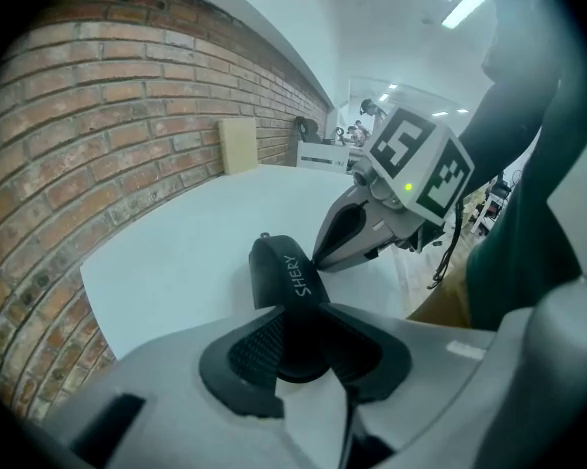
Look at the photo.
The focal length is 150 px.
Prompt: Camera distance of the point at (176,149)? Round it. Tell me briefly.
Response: The estimated depth of the point at (176,149) from the camera is 36 centimetres.

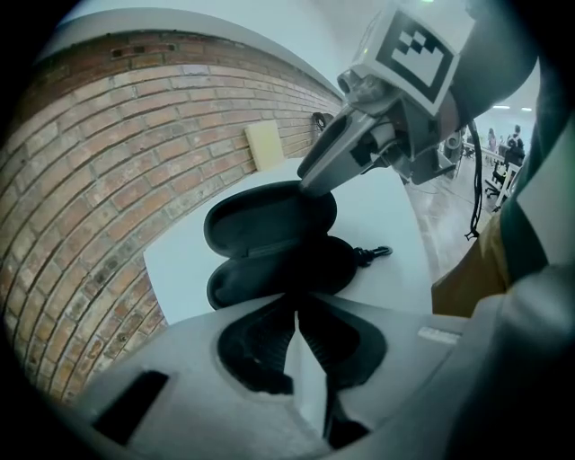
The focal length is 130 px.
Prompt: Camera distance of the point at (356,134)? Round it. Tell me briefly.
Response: The estimated depth of the point at (356,134) from the camera is 9 centimetres.

